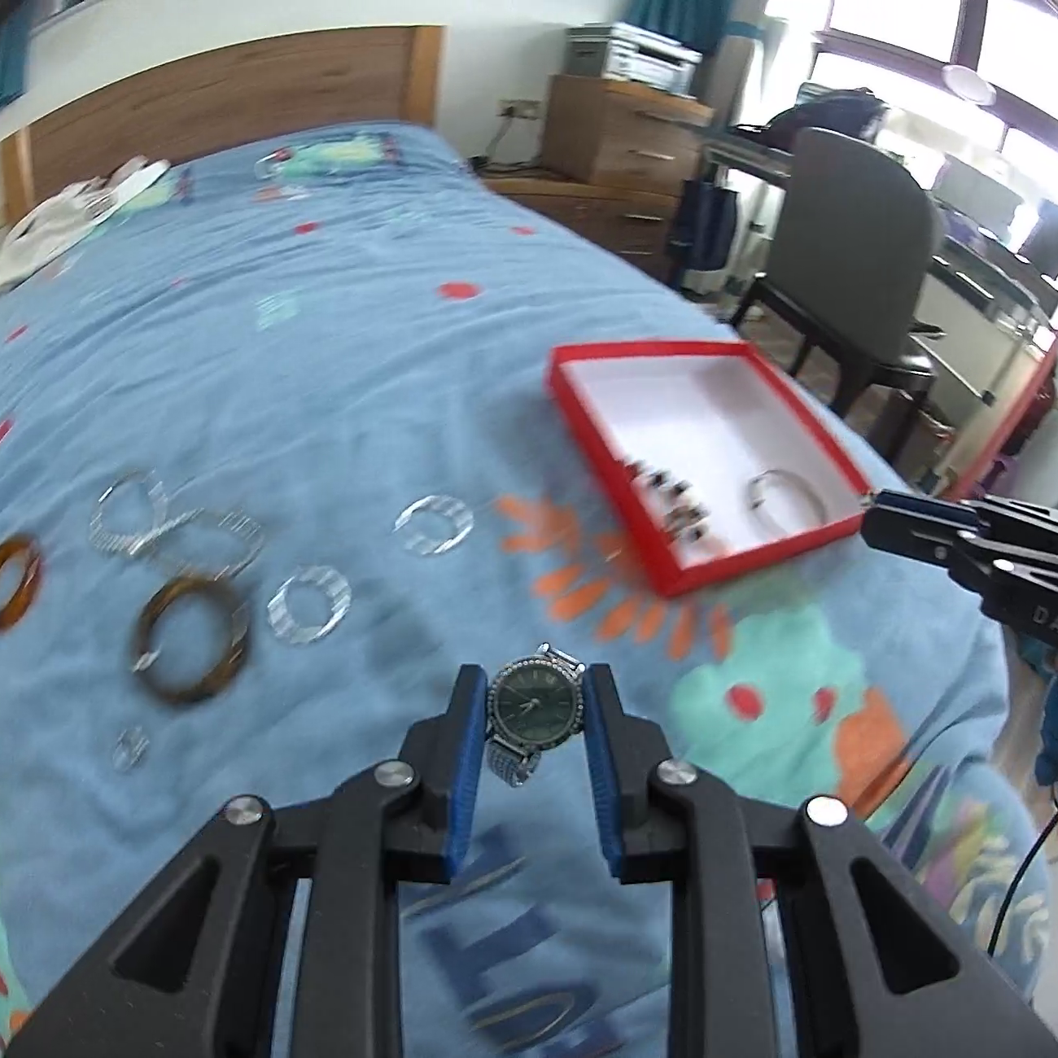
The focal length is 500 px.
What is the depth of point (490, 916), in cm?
17.5
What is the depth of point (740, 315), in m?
1.107
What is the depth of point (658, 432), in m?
0.376
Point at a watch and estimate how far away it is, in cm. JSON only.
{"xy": [536, 707], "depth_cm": 11.1}
